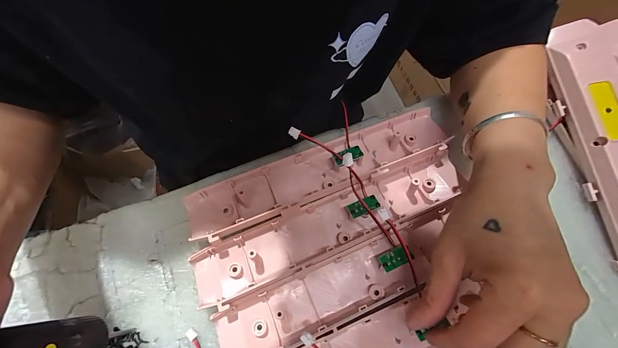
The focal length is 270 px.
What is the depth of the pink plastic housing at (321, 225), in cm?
25.6
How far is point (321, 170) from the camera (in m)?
0.26
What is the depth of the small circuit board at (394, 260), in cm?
24.0
